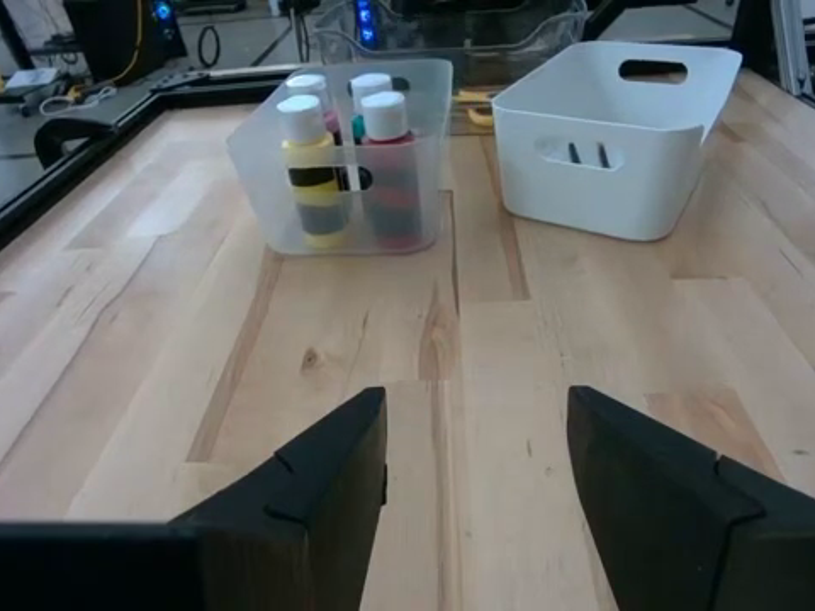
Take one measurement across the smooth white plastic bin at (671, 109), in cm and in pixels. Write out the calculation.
True size ≈ 12.8 cm
Opposite edges: (496, 134), (701, 145)
Apparent size = √((701 − 496)² + (145 − 134)²) = 205 px
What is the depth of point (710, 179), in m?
0.435
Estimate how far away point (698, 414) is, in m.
0.254
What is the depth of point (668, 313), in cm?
31.2
